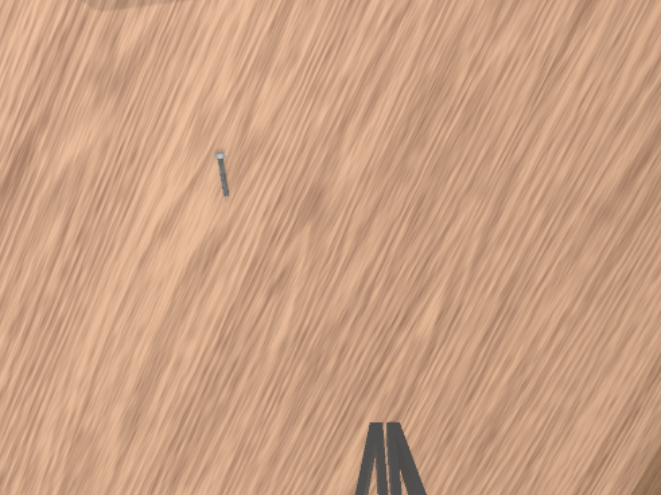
Q1. please estimate depth for the bolt at (x=222, y=172)
No need to be exact.
A1. 358 mm

Q2. Tell me the distance from the viewpoint to the point at (x=135, y=38). No need to be exact.
A2. 336 mm

Q3. what depth is the point at (x=588, y=277) at
No need to be exact.
A3. 426 mm

Q4. Would the point at (x=72, y=199) be farther from the viewpoint than the point at (x=653, y=275)? Return a boolean.
A4. false

Q5. Work out how far the point at (x=466, y=175) is from the camera's viewpoint. No need to be exact.
A5. 391 mm

Q6. Depth reading at the point at (x=93, y=398)? No need to be exact.
A6. 378 mm

